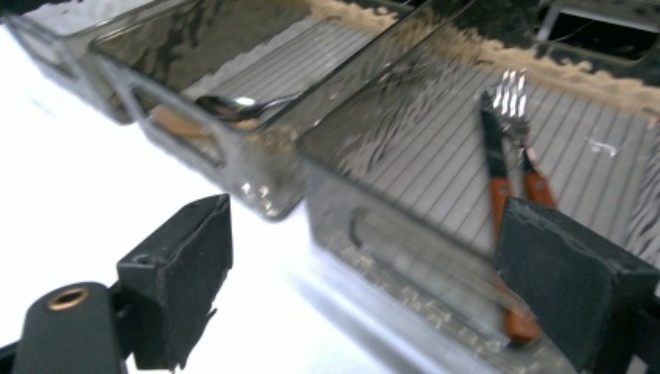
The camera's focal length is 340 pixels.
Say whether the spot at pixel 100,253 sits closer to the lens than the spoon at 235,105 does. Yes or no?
Yes.
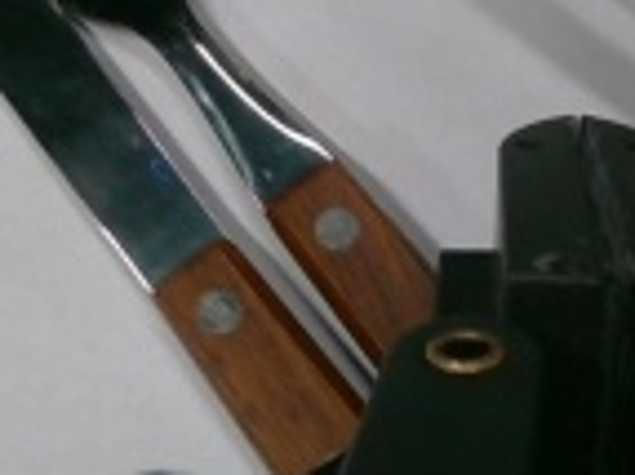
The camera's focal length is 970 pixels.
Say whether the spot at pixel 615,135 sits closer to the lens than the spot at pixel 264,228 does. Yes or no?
Yes.
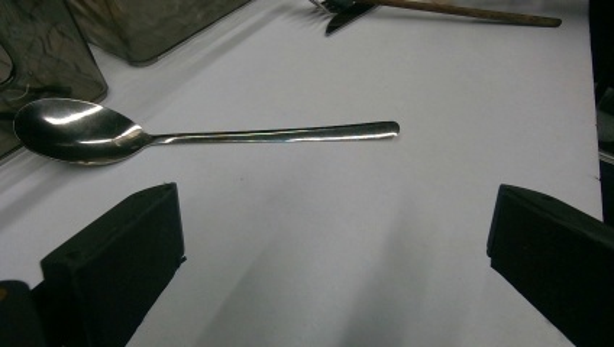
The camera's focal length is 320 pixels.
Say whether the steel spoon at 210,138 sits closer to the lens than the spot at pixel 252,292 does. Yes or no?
No.
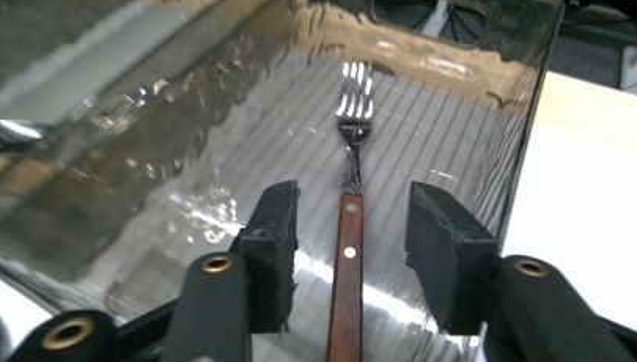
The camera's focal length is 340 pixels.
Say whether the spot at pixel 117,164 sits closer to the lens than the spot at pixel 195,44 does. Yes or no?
Yes.
